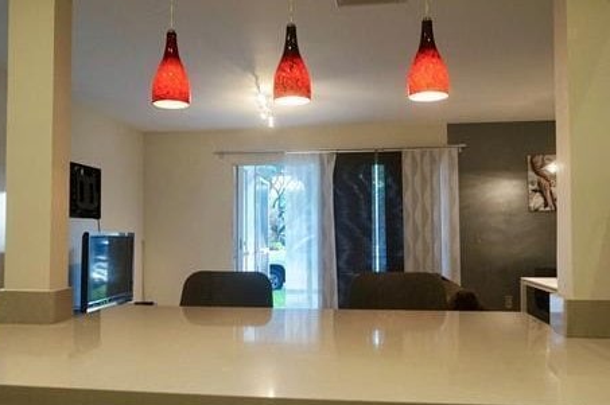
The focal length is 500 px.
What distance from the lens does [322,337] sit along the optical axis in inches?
48.3

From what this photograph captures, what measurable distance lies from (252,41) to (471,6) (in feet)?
3.82

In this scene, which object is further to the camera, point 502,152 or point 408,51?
point 502,152

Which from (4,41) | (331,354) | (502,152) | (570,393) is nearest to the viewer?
(570,393)

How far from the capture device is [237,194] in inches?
216

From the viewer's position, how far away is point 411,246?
16.9 ft

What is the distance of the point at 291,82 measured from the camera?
1.41 meters

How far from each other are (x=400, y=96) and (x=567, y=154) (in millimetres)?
2950

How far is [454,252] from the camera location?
511 centimetres

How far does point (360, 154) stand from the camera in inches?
210

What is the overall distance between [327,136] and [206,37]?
2.72 metres

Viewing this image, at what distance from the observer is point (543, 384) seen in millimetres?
843

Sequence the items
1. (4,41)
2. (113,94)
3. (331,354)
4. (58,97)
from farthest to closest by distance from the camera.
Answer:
1. (113,94)
2. (4,41)
3. (58,97)
4. (331,354)

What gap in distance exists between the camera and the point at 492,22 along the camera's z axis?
268 centimetres

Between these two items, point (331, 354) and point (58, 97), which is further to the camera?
point (58, 97)

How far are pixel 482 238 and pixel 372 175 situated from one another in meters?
1.30

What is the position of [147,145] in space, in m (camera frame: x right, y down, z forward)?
(-1.78, -0.64, 5.62)

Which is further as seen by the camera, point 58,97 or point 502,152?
point 502,152

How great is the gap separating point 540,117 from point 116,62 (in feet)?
13.0

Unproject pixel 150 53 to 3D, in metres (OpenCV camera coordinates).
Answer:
(-0.94, -0.91, 3.04)

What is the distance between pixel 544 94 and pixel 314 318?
11.4 feet

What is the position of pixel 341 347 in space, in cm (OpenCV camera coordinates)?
(8, 32, 111)

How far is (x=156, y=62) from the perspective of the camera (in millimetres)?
3195
